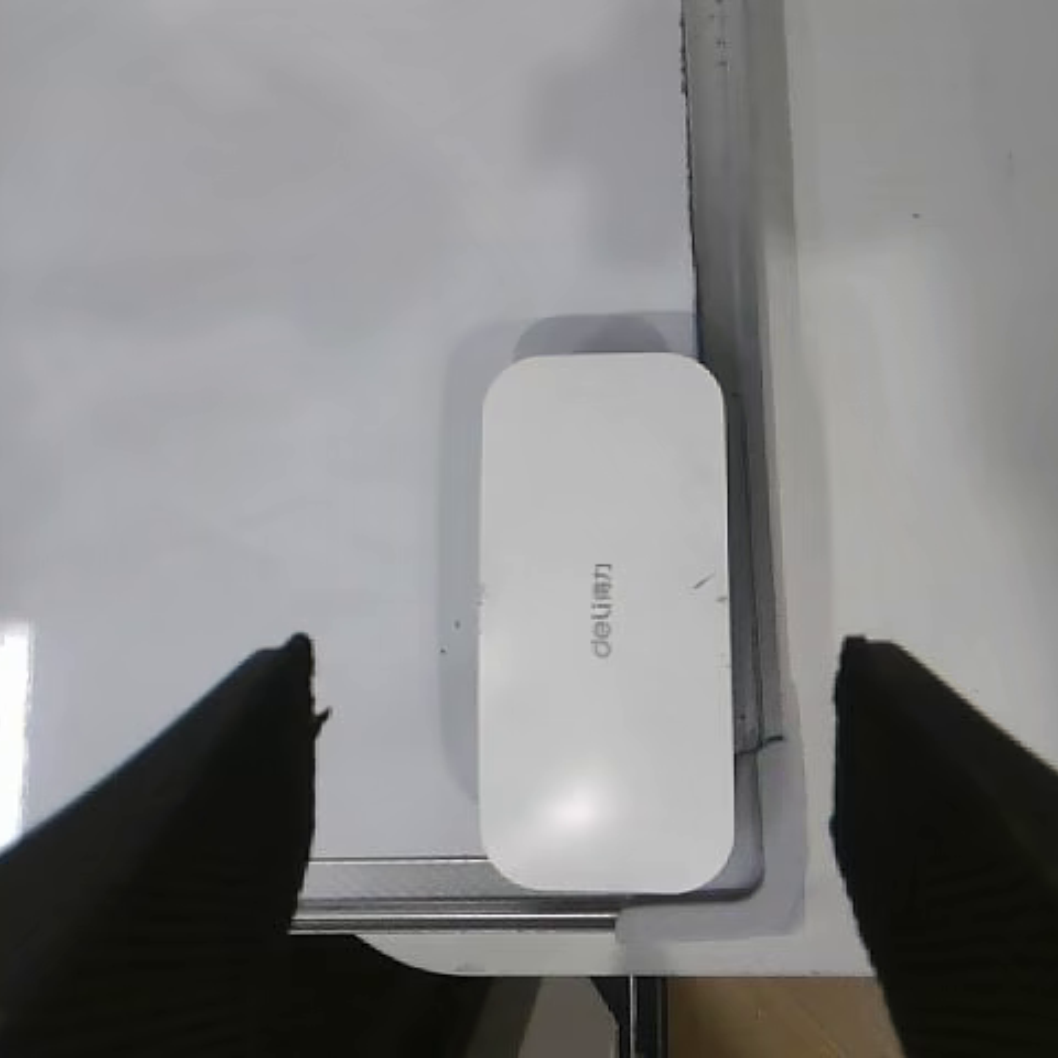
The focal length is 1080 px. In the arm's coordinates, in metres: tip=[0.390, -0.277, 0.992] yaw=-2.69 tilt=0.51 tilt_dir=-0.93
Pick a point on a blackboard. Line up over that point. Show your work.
Blackboard: at (607, 486)
Spot straight below the gripper: (616, 633)
Error right in the image ≈ -0.002 m
Error up in the image ≈ 0.037 m
Image right, in the arm's axes = (cos(yaw), sin(yaw)) = (cos(-2.69), sin(-2.69)) = (-0.900, -0.436)
Image up, in the arm's axes = (-sin(yaw), cos(yaw)) = (0.436, -0.900)
Move = error right · image right + error up · image up = -0.002 · (-0.900, -0.436) + 0.037 · (0.436, -0.900) = (0.018, -0.032) m
Goal = tip + move = (0.390, -0.277) + (0.018, -0.032) = (0.408, -0.309) m
Length of the move = √(0.018² + (-0.032)²) = 0.037 m
Already lined up (within 0.02 m)? 0.037 ≥ 0.02, so no
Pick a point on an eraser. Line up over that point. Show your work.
Eraser: at (600, 624)
Spot straight below the gripper: (616, 633)
Error right in the image ≈ -0.004 m
Error up in the image ≈ 0.002 m
Image right, in the arm's axes = (cos(yaw), sin(yaw)) = (cos(-2.69), sin(-2.69)) = (-0.900, -0.436)
Image up, in the arm's axes = (-sin(yaw), cos(yaw)) = (0.436, -0.900)
Move = error right · image right + error up · image up = -0.004 · (-0.900, -0.436) + 0.002 · (0.436, -0.900) = (0.004, 0.000) m
Goal = tip + move = (0.390, -0.277) + (0.004, 0.000) = (0.394, -0.277) m
Length of the move = √(0.004² + 0.000²) = 0.004 m
Already lined up (within 0.02 m)? 0.004 < 0.02, so yes
